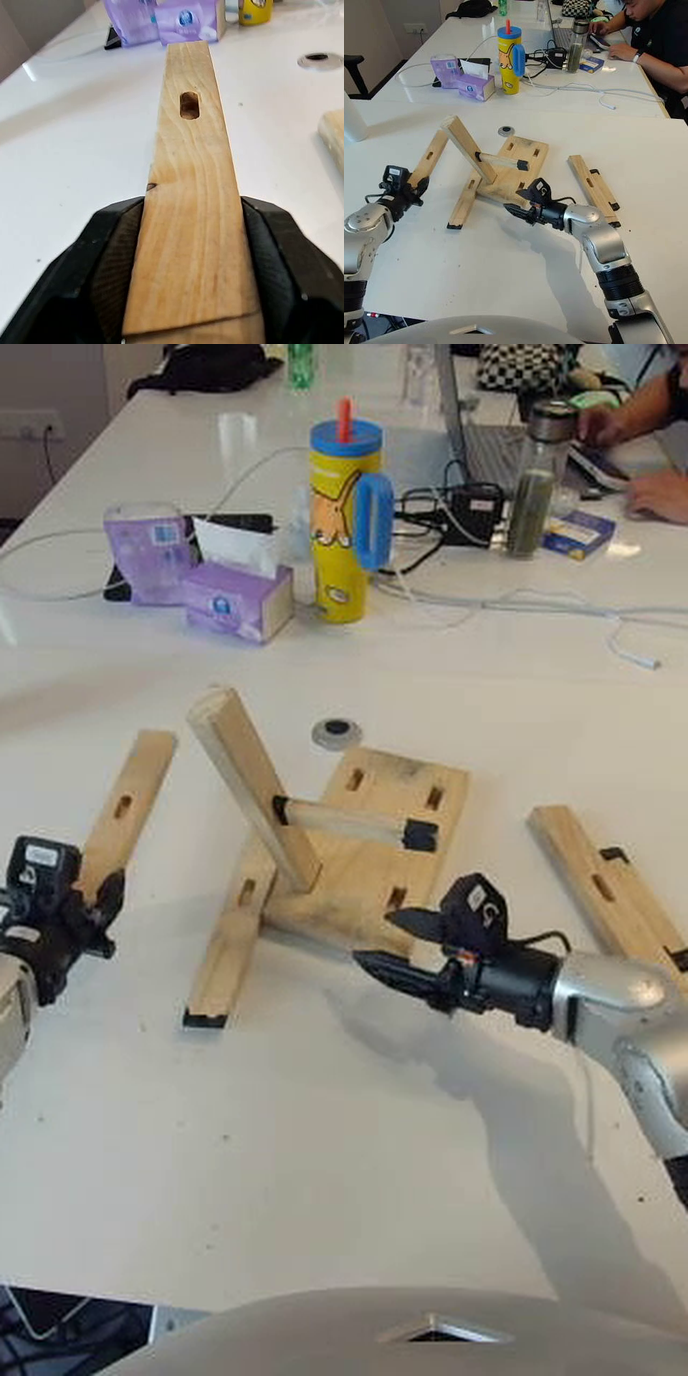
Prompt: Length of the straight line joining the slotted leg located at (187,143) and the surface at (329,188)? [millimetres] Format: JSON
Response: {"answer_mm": 116}

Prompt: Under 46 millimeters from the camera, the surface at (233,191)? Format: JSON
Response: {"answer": false}

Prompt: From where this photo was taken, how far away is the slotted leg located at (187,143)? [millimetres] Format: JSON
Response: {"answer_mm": 111}

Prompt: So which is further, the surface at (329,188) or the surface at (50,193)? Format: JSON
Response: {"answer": "surface at (50,193)"}

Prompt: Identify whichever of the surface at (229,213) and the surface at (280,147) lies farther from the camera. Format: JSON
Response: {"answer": "surface at (280,147)"}

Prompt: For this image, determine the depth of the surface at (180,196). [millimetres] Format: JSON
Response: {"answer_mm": 91}

